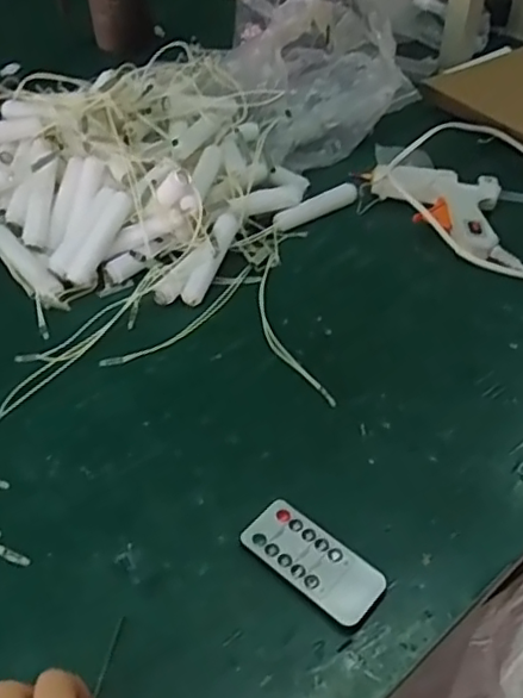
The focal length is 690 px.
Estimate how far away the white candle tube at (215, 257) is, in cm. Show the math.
Edge pixels: (232, 212), (189, 305)
Real span across the line of sight ≈ 8.6 cm
Span in the image = √((232 - 189)² + (305 - 212)²) = 102 px
Distance = focal length × real span / span in the image = 690 × 8.6 / 102 = 58.2 cm
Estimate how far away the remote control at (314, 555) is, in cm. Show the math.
Edge pixels: (259, 514), (372, 607)
Real span across the line of sight ≈ 8.4 cm
Span in the image = √((372 - 259)² + (607 - 514)²) = 146 px
Distance = focal length × real span / span in the image = 690 × 8.4 / 146 = 39.7 cm
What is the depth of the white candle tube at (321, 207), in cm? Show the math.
Edge pixels: (273, 226), (357, 189)
Real span across the line of sight ≈ 8.8 cm
Span in the image = √((357 - 273)² + (226 - 189)²) = 92 px
Distance = focal length × real span / span in the image = 690 × 8.8 / 92 = 66.0 cm
